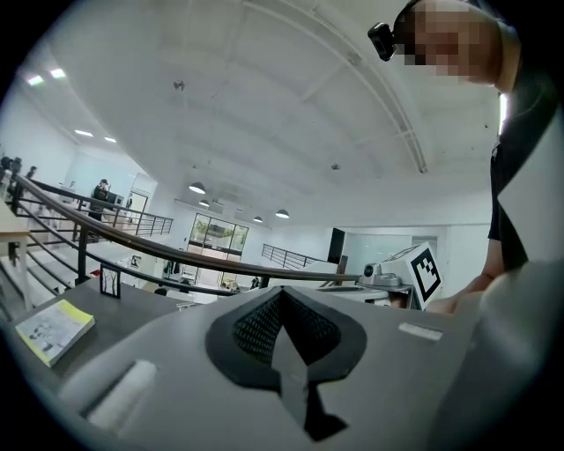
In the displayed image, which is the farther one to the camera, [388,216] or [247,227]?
[247,227]

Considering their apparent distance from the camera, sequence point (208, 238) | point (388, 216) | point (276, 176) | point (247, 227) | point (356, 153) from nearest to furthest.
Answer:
point (356, 153) → point (388, 216) → point (276, 176) → point (208, 238) → point (247, 227)

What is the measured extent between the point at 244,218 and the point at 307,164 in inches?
185.81

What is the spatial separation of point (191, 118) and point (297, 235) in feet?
19.20

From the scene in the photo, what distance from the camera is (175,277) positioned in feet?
17.47

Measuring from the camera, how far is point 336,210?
4482 millimetres

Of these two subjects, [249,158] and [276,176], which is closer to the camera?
[249,158]

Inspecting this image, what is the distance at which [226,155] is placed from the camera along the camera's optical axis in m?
3.86

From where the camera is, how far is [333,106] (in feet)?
5.93

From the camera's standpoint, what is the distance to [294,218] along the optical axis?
6.00 m

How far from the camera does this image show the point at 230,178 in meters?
5.07

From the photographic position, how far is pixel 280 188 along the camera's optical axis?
17.222 ft

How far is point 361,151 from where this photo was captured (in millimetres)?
2615

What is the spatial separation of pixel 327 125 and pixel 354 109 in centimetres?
64.3

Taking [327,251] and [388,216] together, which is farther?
[327,251]

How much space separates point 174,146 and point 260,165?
9.544 feet

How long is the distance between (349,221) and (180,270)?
787.6 centimetres

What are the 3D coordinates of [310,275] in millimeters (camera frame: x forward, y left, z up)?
(1195, -266, -490)

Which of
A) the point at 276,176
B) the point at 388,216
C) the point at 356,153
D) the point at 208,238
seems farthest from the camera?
the point at 208,238

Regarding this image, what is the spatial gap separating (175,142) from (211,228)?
14.530 ft

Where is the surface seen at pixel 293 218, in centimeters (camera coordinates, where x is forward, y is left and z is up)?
(607.9, -48.6, 21.7)

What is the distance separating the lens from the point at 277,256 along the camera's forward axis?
6632mm

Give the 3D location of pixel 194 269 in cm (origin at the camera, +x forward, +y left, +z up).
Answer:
(587.9, 450.4, -238.1)
